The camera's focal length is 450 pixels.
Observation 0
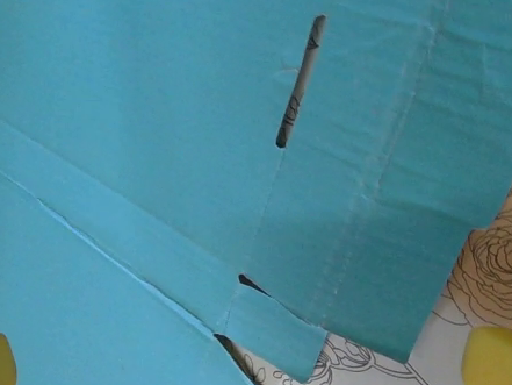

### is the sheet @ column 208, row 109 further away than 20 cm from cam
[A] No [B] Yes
A

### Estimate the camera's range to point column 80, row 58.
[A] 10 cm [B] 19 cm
B

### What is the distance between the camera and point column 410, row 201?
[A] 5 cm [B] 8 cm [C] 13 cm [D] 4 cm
C

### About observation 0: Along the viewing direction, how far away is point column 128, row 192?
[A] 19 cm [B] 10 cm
A

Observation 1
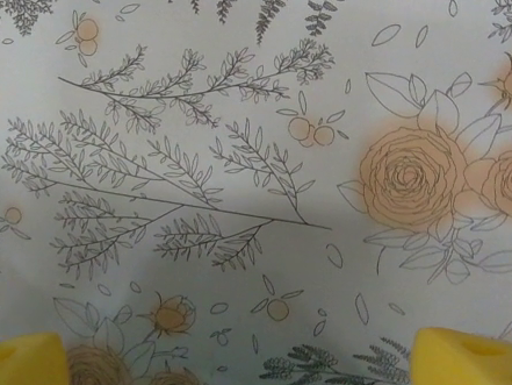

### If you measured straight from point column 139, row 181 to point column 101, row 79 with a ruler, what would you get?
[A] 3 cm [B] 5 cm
B

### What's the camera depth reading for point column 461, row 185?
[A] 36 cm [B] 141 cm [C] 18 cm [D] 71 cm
C

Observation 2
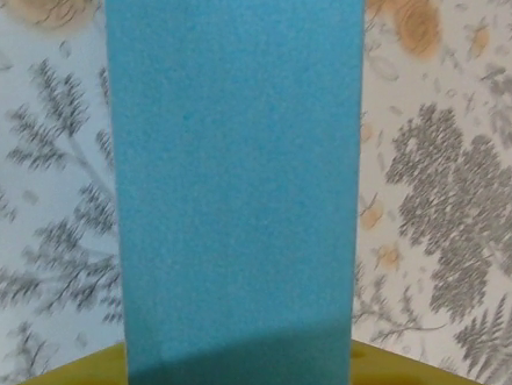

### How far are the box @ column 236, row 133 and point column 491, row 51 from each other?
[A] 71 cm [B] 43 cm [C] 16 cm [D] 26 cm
D

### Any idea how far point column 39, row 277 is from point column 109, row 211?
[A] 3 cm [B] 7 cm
A

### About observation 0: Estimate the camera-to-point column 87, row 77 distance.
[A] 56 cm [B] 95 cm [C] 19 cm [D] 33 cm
C

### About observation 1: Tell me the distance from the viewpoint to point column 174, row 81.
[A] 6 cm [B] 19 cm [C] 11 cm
B

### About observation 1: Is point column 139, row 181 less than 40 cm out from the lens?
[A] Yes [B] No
A

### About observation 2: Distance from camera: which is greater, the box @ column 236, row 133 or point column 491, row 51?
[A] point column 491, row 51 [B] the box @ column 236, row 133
A

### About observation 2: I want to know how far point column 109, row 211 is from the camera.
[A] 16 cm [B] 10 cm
A

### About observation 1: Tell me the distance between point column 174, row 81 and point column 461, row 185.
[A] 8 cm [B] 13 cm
B

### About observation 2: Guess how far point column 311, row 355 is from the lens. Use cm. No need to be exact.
6 cm.

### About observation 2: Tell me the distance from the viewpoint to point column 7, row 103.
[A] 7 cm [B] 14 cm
B

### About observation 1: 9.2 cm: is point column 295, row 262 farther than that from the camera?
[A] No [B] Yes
B

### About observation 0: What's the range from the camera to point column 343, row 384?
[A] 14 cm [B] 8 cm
A

